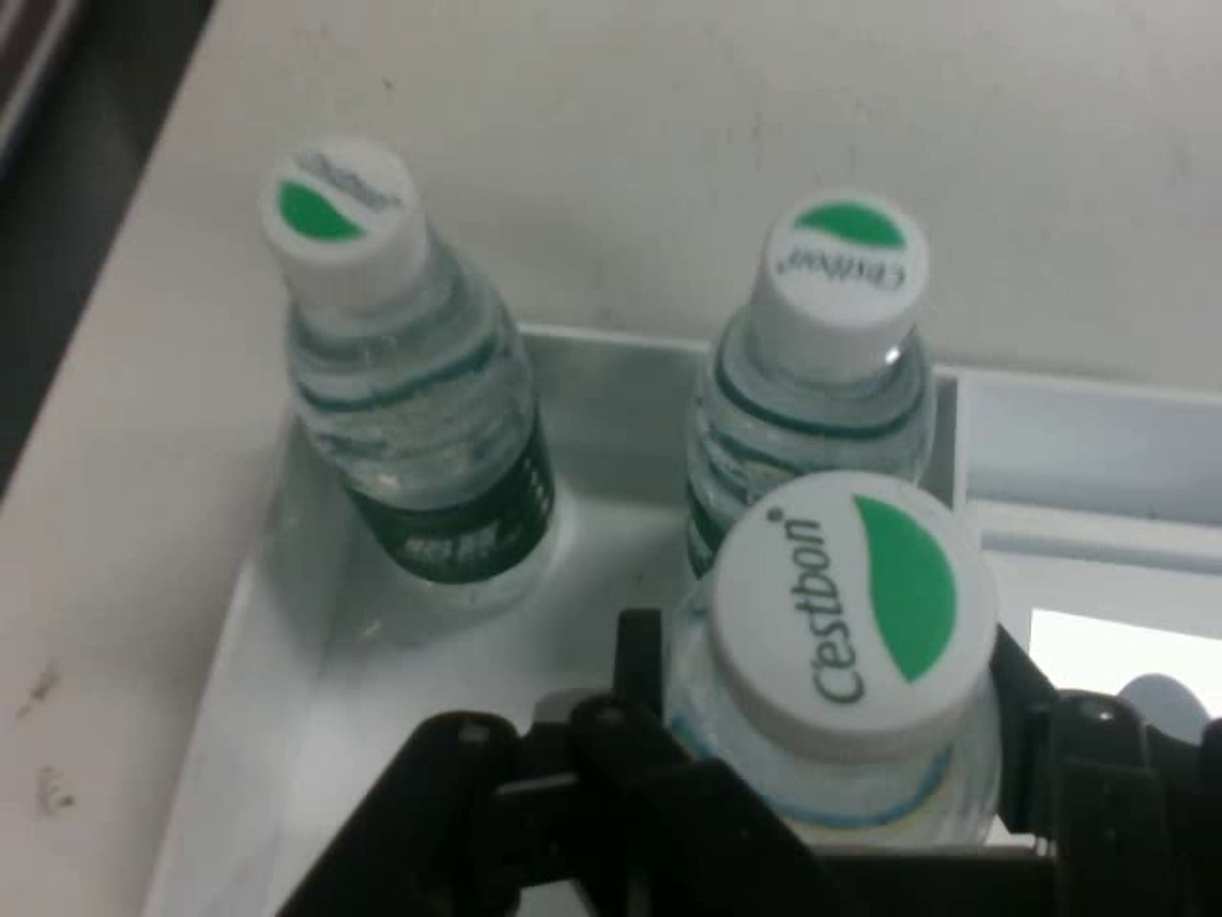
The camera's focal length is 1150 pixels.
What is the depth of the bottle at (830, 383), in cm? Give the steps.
Actual span ≈ 5.2 cm
Opposite edges: (699, 383), (932, 383)
Apparent span = 932 − 699 = 233 px
Depth = focal length × actual span / apparent span = 1150 × 5.2 / 233 = 25.7 cm
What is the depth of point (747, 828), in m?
0.101
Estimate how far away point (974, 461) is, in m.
0.372
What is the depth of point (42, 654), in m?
0.400
